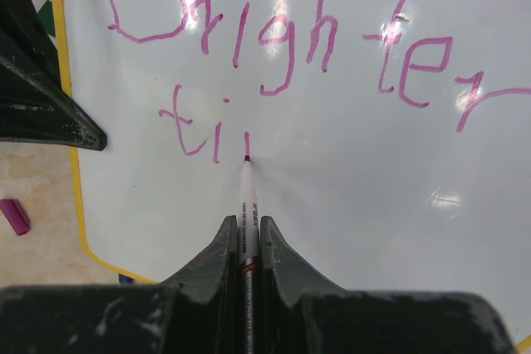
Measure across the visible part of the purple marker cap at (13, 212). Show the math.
Actual size ≈ 4.1 cm
Edge pixels: (5, 199), (26, 232)
Size in pixels = sqrt((26 - 5)^2 + (232 - 199)^2) = 39 px
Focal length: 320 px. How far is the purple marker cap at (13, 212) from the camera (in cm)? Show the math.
Distance = focal length * actual size / size in pixels = 320 * 4.1 / 39 = 33.6 cm
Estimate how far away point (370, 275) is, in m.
0.22
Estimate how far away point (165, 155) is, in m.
0.21
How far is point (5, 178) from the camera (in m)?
0.33
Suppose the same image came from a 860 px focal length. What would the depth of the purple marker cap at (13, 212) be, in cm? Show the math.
Distance = focal length * actual size / size in pixels = 860 * 4.1 / 39 = 90.4 cm
